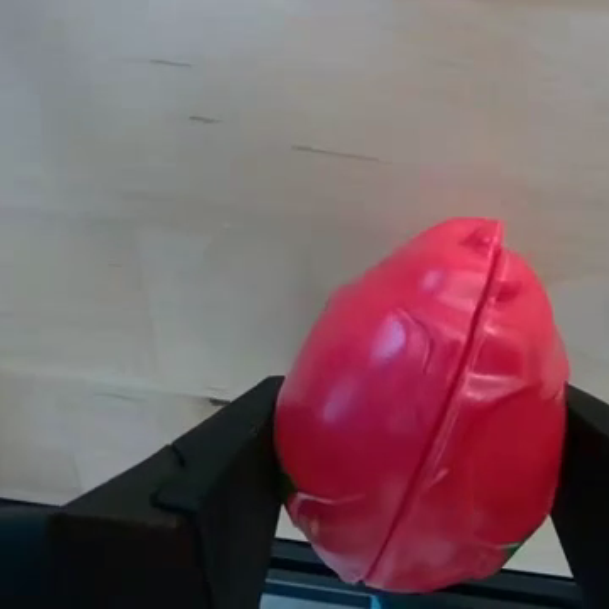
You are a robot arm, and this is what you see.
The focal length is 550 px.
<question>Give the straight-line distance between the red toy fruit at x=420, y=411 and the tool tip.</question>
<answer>roughly 3.9 centimetres</answer>
